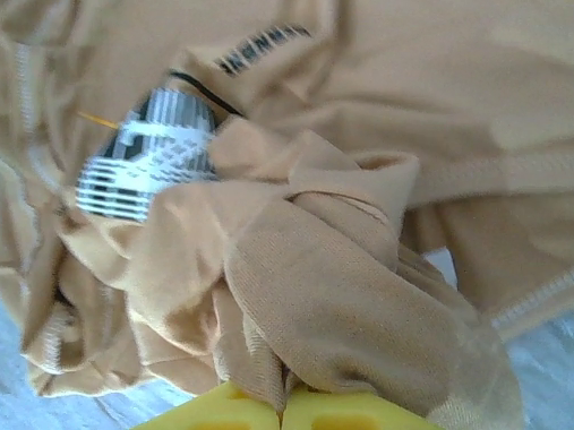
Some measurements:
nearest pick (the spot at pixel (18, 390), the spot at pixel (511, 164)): spot at pixel (511, 164)
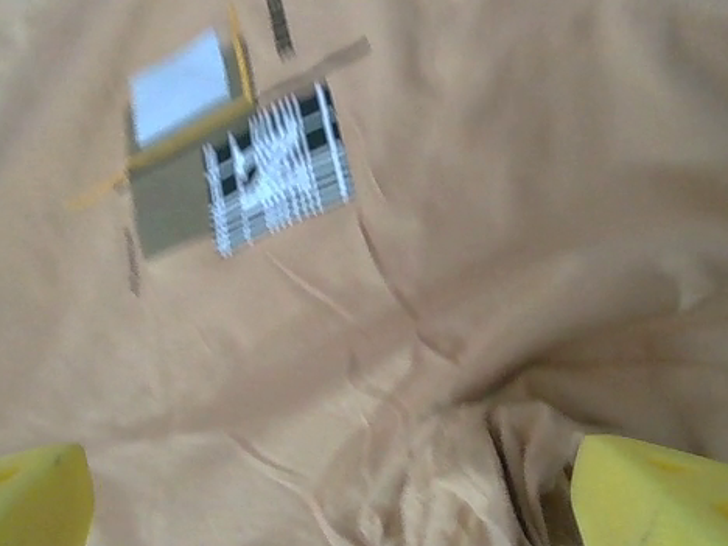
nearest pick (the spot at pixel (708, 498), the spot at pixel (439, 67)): spot at pixel (708, 498)
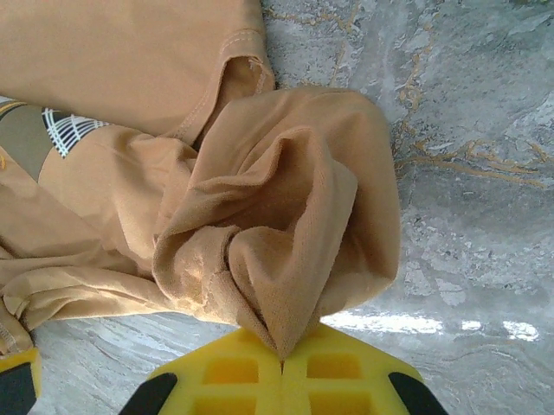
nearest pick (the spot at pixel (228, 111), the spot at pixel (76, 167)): spot at pixel (228, 111)
